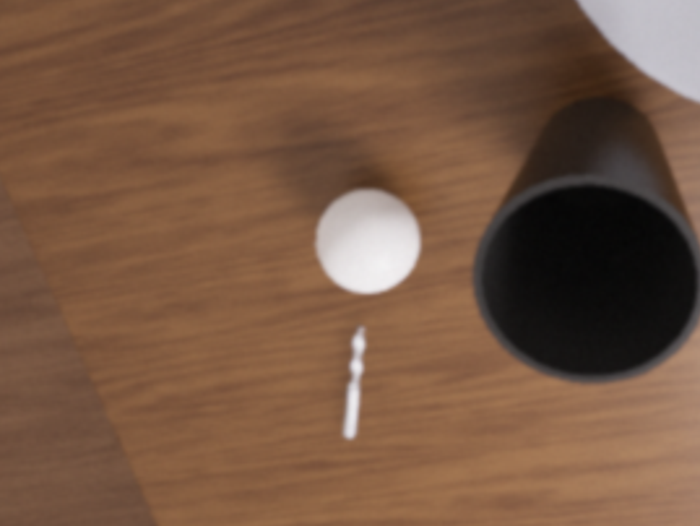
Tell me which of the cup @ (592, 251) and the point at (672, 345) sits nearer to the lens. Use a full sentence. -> When the cup @ (592, 251) and the point at (672, 345) are compared by distance to the camera, the closer is the point at (672, 345).
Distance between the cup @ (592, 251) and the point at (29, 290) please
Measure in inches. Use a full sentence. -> The real-world distance between the cup @ (592, 251) and the point at (29, 290) is approximately 39.9 in.
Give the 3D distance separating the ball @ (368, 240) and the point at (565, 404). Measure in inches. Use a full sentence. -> The distance from the ball @ (368, 240) to the point at (565, 404) is 5.3 in.
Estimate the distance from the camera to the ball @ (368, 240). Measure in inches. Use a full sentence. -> Looking through the camera, the ball @ (368, 240) is about 16.6 in away.
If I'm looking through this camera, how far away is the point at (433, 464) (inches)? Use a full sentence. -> In camera coordinates, the point at (433, 464) has a depth of 20.4 in.
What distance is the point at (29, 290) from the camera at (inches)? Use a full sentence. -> Relative to the camera, the point at (29, 290) sits at a depth of 51.4 in.
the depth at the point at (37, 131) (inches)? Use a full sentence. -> The point at (37, 131) lies at roughly 19.1 in from the camera.
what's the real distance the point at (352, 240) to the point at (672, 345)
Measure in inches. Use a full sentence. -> The straight-line distance between the point at (352, 240) and the point at (672, 345) is 5.7 in.
